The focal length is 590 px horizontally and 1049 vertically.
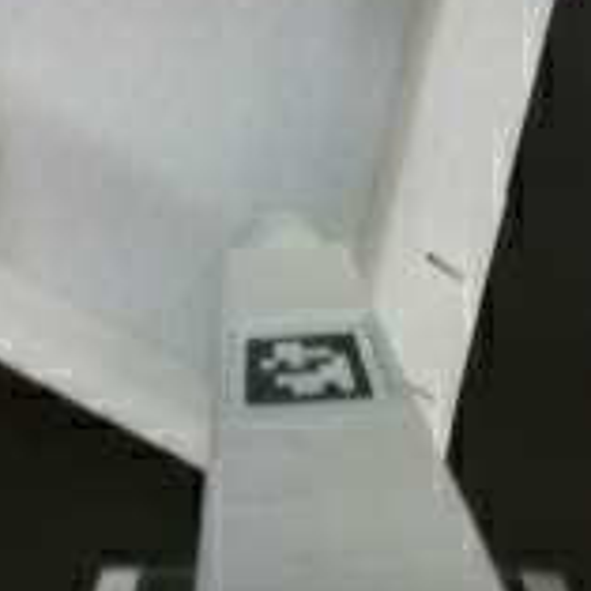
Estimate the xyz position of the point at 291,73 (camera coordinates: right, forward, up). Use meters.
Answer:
(-0.001, 0.174, 0.037)

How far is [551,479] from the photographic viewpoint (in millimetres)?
194

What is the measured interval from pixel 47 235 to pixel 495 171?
0.125 metres

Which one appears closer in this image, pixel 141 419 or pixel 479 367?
pixel 141 419

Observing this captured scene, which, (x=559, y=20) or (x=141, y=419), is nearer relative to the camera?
(x=141, y=419)

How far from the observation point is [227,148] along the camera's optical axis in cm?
17.5

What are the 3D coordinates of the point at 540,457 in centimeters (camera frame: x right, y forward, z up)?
(7.9, 19.3, -2.9)

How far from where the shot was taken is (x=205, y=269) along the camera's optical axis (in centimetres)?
17.7

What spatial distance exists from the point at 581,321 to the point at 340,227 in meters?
0.079

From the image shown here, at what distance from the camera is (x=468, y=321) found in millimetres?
160

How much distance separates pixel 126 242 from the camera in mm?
174

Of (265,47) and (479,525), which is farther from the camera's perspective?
(479,525)

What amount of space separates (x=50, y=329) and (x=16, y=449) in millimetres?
39

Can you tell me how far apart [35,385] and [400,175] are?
0.112m

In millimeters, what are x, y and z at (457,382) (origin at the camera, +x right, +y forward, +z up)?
(44, 162, -13)

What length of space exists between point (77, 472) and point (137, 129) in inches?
2.43

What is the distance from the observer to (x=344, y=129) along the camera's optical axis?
6.97 inches

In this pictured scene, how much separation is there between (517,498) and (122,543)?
126 mm

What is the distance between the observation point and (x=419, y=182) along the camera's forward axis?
155 mm

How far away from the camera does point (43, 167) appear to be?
0.170 m

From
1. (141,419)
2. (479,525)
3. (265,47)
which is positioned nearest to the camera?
(141,419)

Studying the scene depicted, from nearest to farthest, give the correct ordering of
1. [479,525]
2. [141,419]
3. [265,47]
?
[141,419] → [265,47] → [479,525]

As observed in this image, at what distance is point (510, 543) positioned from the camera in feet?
0.639
